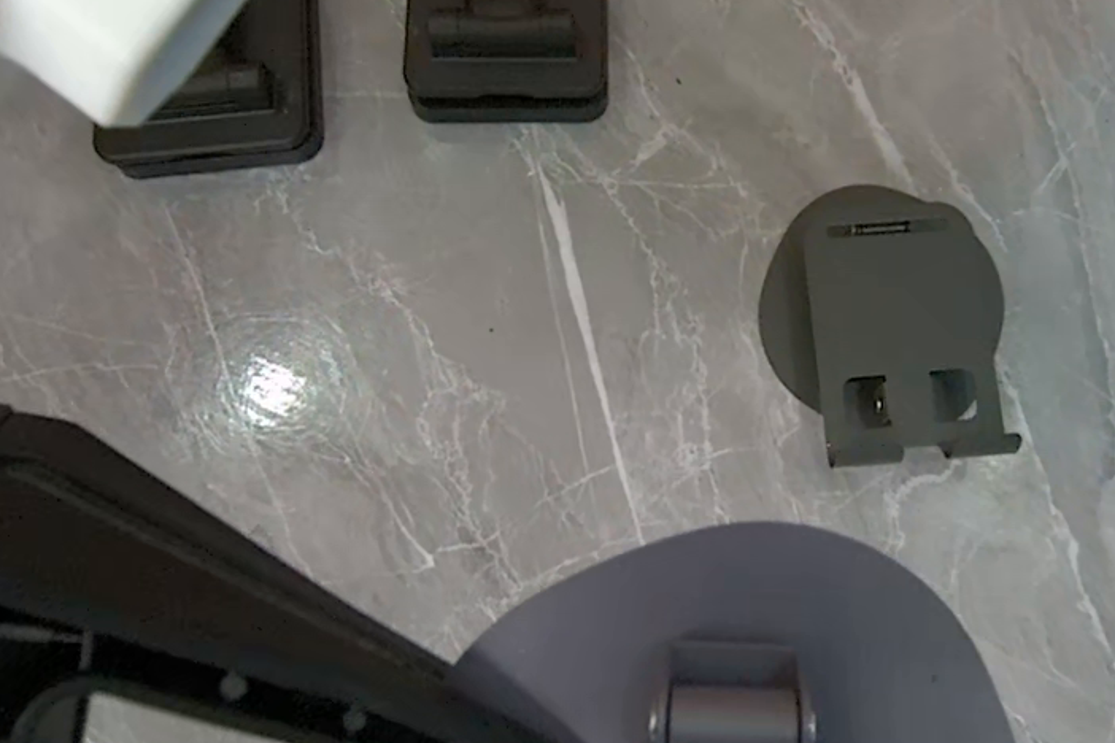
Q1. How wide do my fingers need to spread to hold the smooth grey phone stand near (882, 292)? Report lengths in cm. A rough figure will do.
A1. 8 cm

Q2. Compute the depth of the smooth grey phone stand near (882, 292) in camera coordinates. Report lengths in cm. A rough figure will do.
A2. 36 cm

